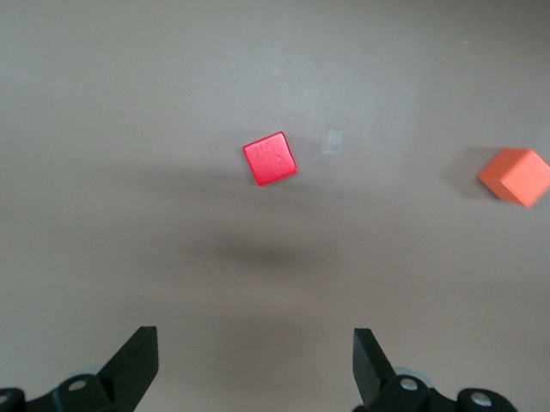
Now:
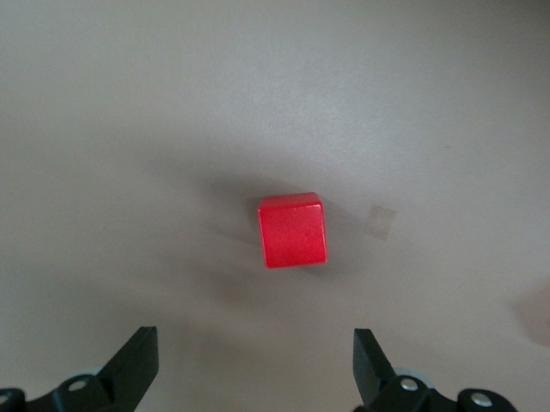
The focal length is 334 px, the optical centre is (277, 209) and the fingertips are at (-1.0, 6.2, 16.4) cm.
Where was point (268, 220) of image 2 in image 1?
[251, 153]
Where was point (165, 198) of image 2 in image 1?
[177, 165]
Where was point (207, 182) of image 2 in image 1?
[204, 145]
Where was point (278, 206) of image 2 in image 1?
[255, 142]
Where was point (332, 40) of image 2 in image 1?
[262, 22]
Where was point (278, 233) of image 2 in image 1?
[260, 160]
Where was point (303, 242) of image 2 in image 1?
[278, 162]
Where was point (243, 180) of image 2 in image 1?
[229, 137]
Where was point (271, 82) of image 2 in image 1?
[229, 63]
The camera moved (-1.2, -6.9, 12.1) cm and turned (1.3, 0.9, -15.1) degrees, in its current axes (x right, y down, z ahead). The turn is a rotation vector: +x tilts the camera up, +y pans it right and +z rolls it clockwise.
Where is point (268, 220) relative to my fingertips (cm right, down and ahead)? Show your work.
Same point in image 1: (251, 153)
Lens distortion: small
Corrected for the turn = (251, 153) rotated by (-1.3, -0.9, 15.1) degrees = (260, 155)
Disparity in y = 155 - 220 = -65 px
Pixels from centre = 155 - 209 = -54 px
Depth = (focal length × move down - pixels from centre × move ahead) / disparity = (334 × (-6.9) - (-54) × 12.1) / (-65) = (-2304.6 - (-653.4)) / (-65) = -1651.2 / (-65) = 25.4 cm
Right of the camera = (x - centre x) × depth / focal length = (268 - 277) × 25.4 / 334 = -0.7 cm
Down from the camera = (y - centre y) × depth / focal length = (220 - 209) × 25.4 / 334 = 0.8 cm
From the fingertips = (right, down, depth) - fingertips = (-0.7, 0.8, 25.4) - (-1.0, 6.2, 16.4) = (0.3, -5.4, 9.0) cm
Is that point where the fingertips would close? no
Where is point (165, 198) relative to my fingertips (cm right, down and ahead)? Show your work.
Same point in image 1: (177, 165)
Lens distortion: small
Corrected for the turn = (177, 165) rotated by (-1.3, -0.9, 15.1) degrees = (186, 147)
Disparity in y = 147 - 198 = -51 px
Pixels from centre = 147 - 209 = -62 px
Depth = (focal length × move down - pixels from centre × move ahead) / disparity = (334 × (-6.9) - (-62) × 12.1) / (-51) = (-2304.6 - (-750.2)) / (-51) = -1554.4 / (-51) = 30.5 cm
Right of the camera = (x - centre x) × depth / focal length = (165 - 277) × 30.5 / 334 = -10.2 cm
Down from the camera = (y - centre y) × depth / focal length = (198 - 209) × 30.5 / 334 = -1.0 cm
From the fingertips = (right, down, depth) - fingertips = (-10.2, -1.0, 30.5) - (-1.0, 6.2, 16.4) = (-9.2, -7.2, 14.1) cm
Is that point where the fingertips would close? no
